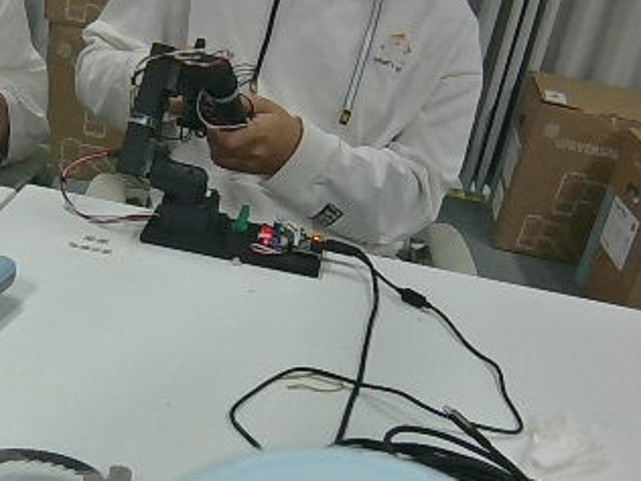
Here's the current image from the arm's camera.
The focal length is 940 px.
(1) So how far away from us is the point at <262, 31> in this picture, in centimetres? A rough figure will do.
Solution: About 137 centimetres
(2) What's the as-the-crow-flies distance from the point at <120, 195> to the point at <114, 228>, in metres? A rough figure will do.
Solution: About 0.14 metres
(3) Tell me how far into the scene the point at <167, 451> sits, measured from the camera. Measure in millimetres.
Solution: About 706 millimetres
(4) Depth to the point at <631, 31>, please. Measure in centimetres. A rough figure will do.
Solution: About 322 centimetres
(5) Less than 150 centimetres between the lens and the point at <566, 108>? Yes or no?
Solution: No
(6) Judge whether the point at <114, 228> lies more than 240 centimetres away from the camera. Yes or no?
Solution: No
